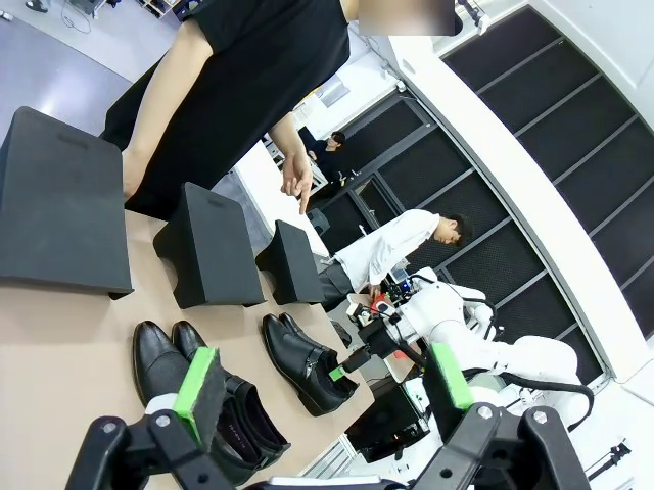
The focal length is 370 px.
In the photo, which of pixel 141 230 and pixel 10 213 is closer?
pixel 10 213

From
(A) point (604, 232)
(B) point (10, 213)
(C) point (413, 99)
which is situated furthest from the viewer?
(C) point (413, 99)

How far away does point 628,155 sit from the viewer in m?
3.240

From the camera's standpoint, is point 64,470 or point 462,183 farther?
point 462,183

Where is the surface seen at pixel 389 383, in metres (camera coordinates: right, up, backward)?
(0.395, -0.828, -2.189)

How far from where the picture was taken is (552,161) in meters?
3.710

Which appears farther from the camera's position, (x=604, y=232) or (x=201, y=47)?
(x=604, y=232)

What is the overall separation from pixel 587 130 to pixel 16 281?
4.956 meters

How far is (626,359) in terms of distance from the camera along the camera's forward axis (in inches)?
118.12

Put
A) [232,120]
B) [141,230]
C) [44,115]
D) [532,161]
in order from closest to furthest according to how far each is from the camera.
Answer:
[44,115] → [141,230] → [232,120] → [532,161]

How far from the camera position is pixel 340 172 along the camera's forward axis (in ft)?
16.806

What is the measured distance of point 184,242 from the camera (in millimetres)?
658

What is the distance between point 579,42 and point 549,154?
1.731 m

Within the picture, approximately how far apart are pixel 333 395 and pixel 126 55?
12.491 ft

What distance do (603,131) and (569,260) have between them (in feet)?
5.491

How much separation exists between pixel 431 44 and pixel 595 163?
260.4 centimetres

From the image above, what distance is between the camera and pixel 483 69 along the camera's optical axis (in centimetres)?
416.5

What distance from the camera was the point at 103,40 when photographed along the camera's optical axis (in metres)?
2.741

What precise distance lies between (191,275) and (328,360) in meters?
0.397

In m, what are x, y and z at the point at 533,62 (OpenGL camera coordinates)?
(2.703, 2.450, -3.863)

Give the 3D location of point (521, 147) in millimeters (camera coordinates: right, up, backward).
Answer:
(2341, 1238, -3909)

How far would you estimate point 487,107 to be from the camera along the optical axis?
13.522 feet

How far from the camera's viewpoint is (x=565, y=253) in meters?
3.573
